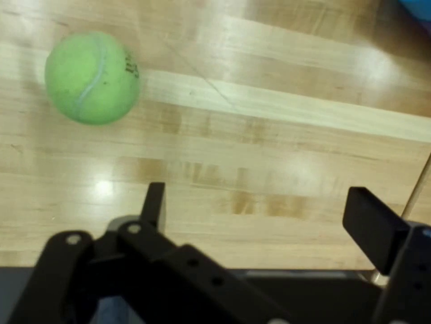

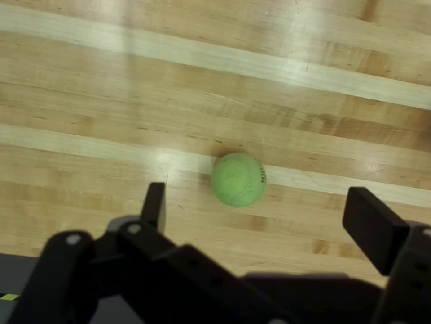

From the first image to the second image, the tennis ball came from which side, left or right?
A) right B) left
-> B) left
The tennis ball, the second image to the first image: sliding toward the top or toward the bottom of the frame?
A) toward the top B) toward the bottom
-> A) toward the top
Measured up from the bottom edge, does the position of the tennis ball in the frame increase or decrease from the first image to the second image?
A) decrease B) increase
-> A) decrease
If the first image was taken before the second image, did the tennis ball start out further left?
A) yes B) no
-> A) yes
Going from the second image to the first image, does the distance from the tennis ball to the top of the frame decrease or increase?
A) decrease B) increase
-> A) decrease
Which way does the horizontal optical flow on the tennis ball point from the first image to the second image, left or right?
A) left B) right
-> B) right
